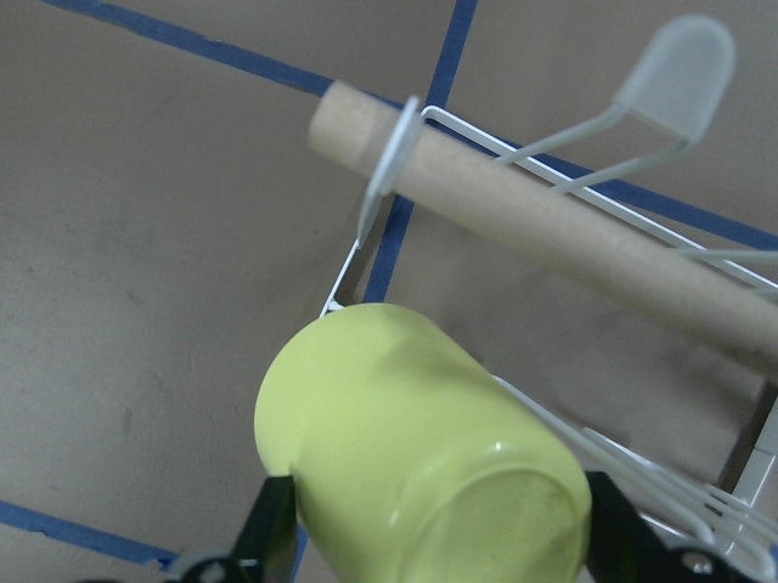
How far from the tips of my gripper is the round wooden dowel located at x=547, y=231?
approx. 9.1 centimeters
